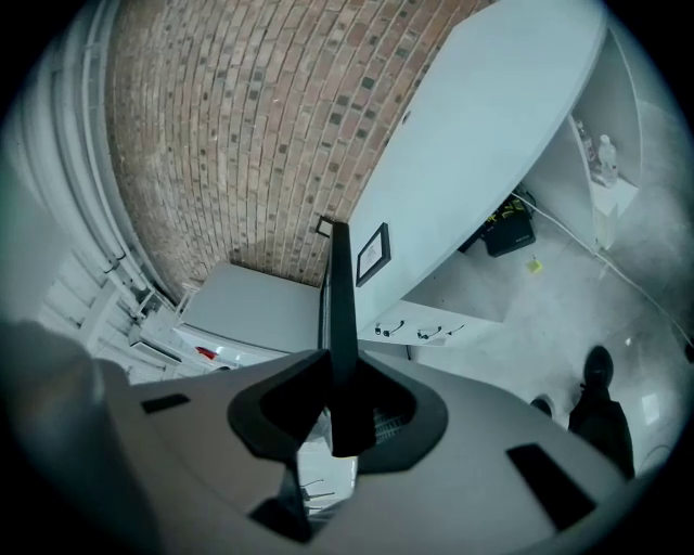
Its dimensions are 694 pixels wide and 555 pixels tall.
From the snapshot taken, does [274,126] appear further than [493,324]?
No

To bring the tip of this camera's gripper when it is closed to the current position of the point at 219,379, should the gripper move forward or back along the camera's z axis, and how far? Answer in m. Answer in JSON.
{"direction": "back", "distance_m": 0.053}

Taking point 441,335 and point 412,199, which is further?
point 441,335

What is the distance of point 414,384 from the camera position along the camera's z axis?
0.199ft

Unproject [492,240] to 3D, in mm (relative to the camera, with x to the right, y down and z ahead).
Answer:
(809, -180, 705)

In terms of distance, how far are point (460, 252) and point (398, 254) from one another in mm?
804

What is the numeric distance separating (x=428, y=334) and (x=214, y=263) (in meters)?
1.542

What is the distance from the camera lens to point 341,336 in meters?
0.100

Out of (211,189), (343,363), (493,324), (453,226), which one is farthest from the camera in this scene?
(211,189)

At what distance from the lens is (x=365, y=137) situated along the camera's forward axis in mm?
559

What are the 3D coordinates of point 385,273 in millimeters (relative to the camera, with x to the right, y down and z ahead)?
(91, 1, 352)

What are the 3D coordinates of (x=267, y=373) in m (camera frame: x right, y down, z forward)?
(-0.036, 0.047, 0.066)

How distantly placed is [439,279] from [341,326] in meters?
0.583

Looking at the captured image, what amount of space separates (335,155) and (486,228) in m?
0.894

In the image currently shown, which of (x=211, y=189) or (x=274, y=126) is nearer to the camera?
(x=274, y=126)

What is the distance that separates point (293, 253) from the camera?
105.1cm

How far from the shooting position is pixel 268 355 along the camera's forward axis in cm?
78.5

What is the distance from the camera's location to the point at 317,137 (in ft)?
1.848

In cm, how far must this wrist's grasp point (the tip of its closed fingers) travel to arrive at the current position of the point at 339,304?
3.3

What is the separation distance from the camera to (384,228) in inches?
15.30

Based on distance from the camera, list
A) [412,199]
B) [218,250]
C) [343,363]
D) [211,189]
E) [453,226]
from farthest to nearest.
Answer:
[218,250] > [211,189] > [412,199] > [453,226] > [343,363]

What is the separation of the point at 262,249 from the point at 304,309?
48.6 cm

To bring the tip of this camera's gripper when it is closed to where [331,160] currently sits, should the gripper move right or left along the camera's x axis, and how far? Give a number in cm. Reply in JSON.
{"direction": "left", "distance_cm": 4.9}

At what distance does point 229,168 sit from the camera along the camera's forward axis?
2.076 ft

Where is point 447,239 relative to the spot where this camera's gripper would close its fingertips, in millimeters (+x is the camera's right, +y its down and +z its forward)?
(153, -101, 101)

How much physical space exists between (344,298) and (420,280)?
18.9 cm

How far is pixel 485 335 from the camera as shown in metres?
0.656
